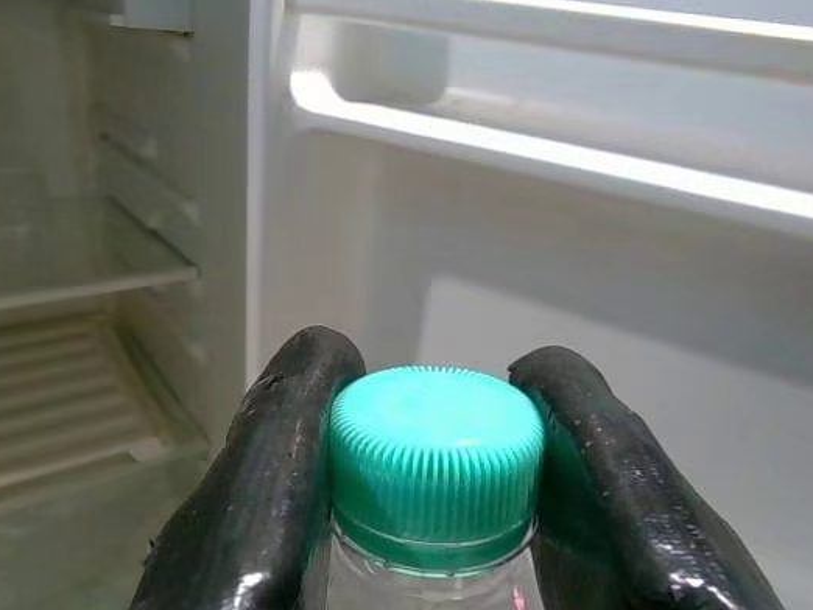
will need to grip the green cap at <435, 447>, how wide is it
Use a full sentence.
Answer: A gripper closing on the green cap at <435, 447> needs an opening of about 2.6 cm.
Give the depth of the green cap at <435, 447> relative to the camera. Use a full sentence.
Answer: The camera's distance to the green cap at <435, 447> comes out to 7.2 cm.
